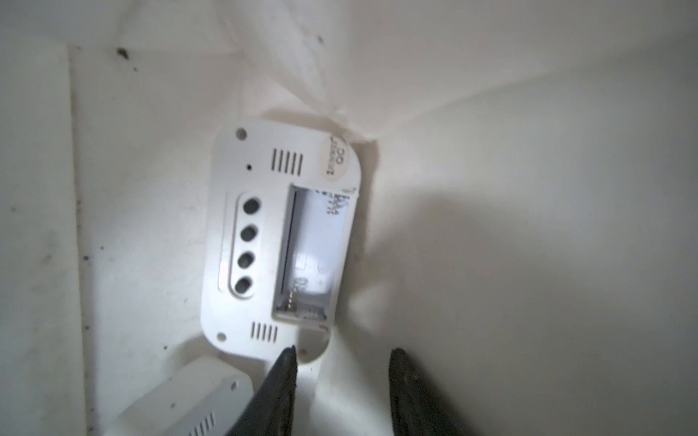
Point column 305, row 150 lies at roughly 3.5 in from the camera.
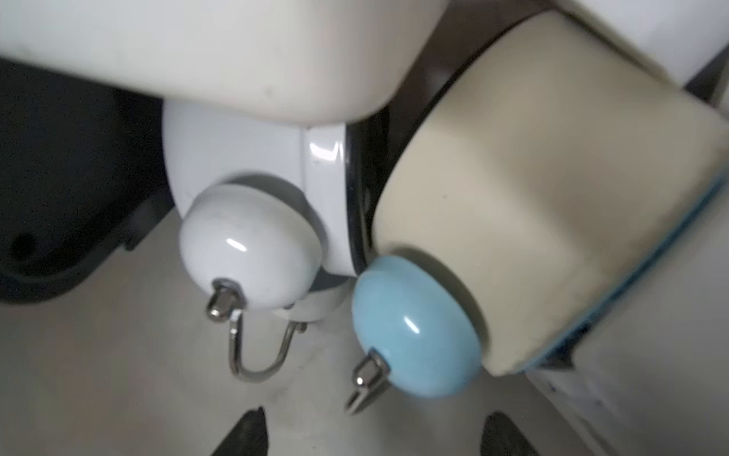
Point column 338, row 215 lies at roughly 3.5 in from the camera.
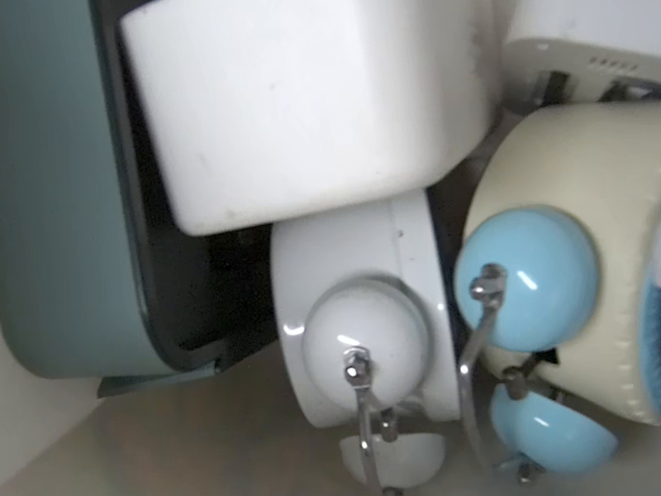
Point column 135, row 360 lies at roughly 5.3 in from the camera.
